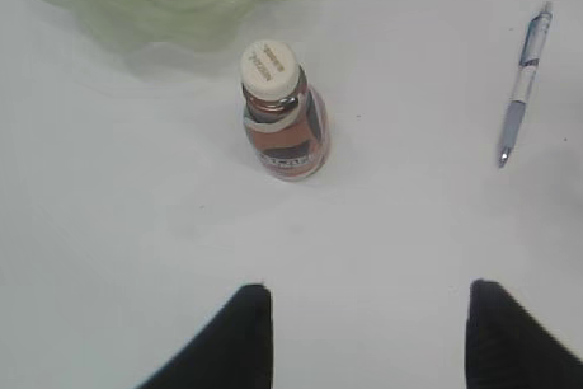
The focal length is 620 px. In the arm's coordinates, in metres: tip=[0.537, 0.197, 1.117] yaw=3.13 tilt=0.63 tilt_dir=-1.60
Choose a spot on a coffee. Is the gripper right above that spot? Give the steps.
Coffee: at (285, 121)
Where the gripper would land: (354, 329)
Error right in the image: about -0.044 m
Error up in the image: about 0.120 m
Image right, in the arm's axes = (cos(yaw), sin(yaw)) = (cos(3.13), sin(3.13)) = (-1.000, 0.012)
Image up, in the arm's axes = (-sin(yaw), cos(yaw)) = (-0.012, -1.000)
Move = error right * image right + error up * image up = -0.044 * (-1.000, 0.012) + 0.120 * (-0.012, -1.000) = (0.043, -0.121) m
Goal = tip + move = (0.537, 0.197) + (0.043, -0.121) = (0.580, 0.076) m
Length of the move = sqrt(0.043^2 + (-0.121)^2) = 0.128 m
Lined up (within 0.02 m)? 0.128 >= 0.02, so no
